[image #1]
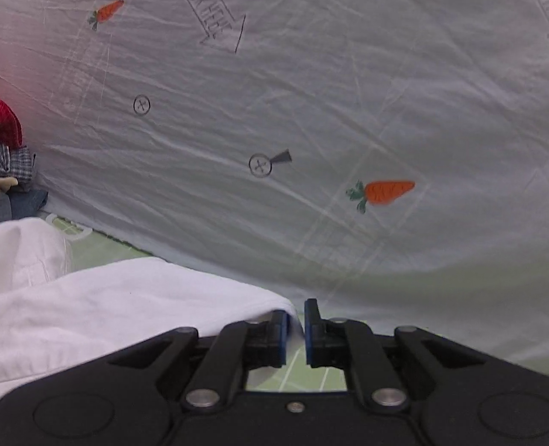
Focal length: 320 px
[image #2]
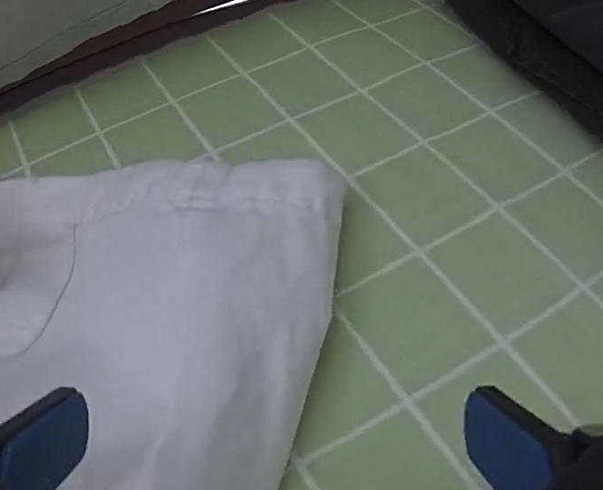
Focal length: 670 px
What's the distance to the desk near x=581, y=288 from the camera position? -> Approx. 21.9 cm
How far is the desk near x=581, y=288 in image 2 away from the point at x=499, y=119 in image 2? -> Approx. 9.5 cm
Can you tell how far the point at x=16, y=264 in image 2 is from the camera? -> Approx. 23.2 cm
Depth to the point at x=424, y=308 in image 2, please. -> Approx. 22.0 cm
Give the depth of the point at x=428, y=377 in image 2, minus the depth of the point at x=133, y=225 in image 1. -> -23.1 cm
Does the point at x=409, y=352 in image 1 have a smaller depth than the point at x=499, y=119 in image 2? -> Yep
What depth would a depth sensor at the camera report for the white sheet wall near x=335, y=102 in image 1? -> Approx. 30.6 cm
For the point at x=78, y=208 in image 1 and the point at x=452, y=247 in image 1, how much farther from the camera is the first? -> Approx. 13.4 cm
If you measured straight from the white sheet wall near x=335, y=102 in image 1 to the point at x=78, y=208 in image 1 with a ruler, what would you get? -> Approx. 41.5 cm
